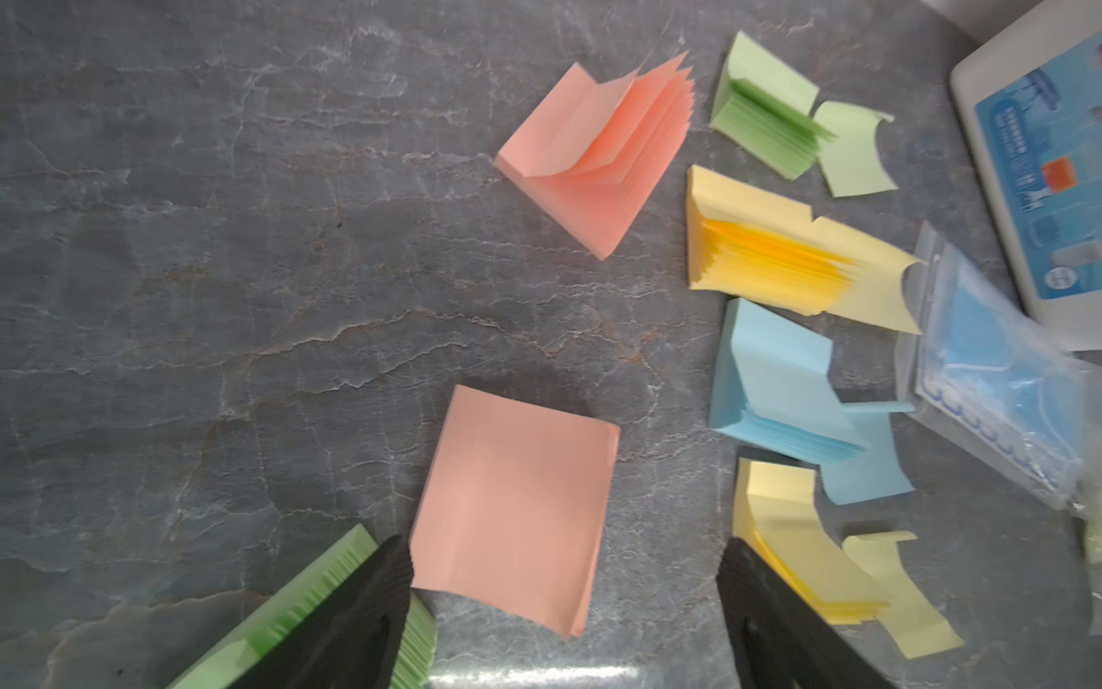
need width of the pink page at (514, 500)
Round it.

I'd say 3 inches.

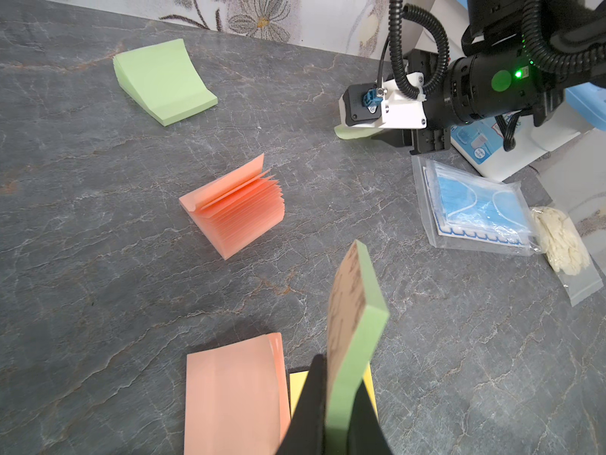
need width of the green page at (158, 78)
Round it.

I'd say 3 inches.

